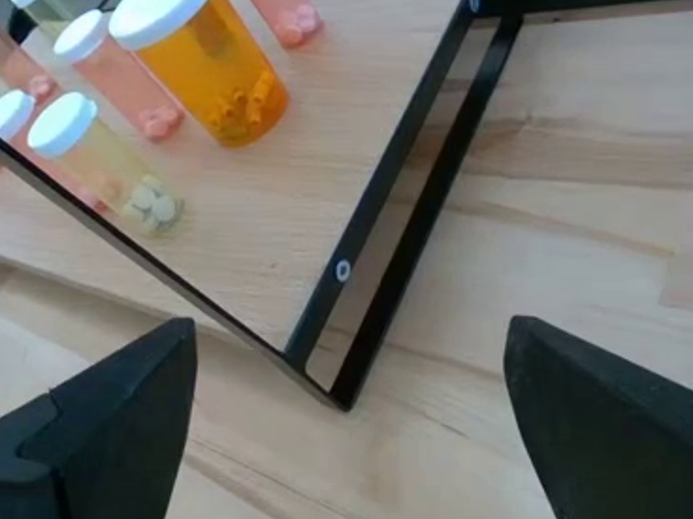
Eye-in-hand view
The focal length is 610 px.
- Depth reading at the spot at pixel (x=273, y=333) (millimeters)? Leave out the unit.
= 166
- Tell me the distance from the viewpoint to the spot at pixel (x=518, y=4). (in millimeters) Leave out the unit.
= 283
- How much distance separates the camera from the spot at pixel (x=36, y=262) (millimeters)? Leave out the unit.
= 266
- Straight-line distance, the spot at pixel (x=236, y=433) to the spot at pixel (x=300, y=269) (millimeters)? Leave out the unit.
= 95
